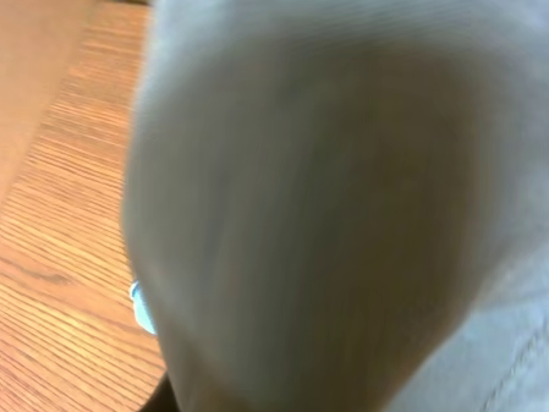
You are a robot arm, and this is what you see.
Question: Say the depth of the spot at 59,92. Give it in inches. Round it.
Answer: 15 inches

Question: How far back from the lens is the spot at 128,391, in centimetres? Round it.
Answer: 28 centimetres

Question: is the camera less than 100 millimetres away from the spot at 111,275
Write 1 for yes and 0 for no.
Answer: 0

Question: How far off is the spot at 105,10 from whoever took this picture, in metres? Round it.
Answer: 0.39 metres

